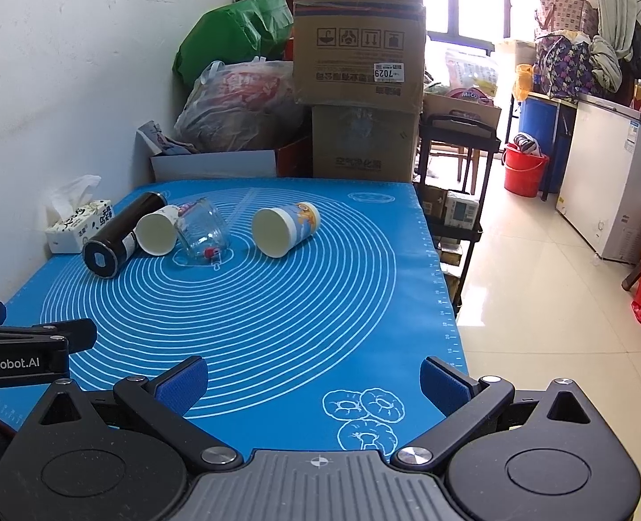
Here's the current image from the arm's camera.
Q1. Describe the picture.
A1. A black gripper faces a blue mat holding paper cups, a clear container and a dark cylinder, with boxes, bags and a shelf cart behind in a cluttered room.

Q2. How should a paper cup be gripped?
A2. Gently, so it isn't crushed.

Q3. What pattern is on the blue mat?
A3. It has white concentric circles printed on it.

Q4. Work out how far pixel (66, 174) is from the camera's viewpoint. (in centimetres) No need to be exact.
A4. Somewhere near 52 cm.

